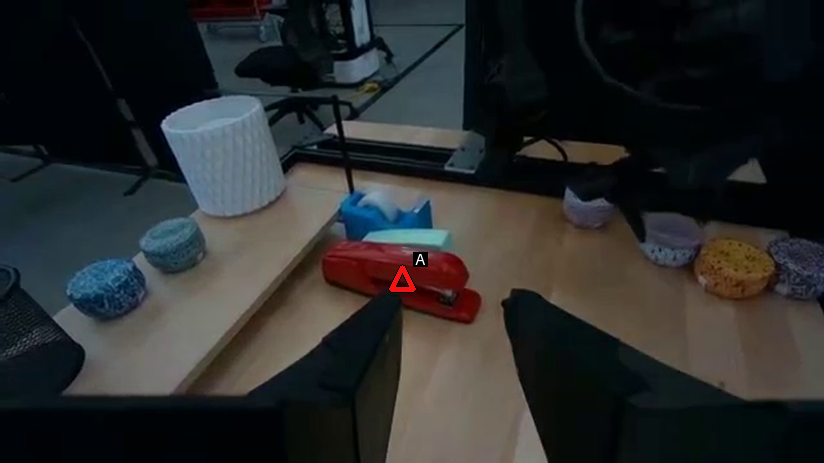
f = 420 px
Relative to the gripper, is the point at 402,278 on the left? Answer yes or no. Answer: yes
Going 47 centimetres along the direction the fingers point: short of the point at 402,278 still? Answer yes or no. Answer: no
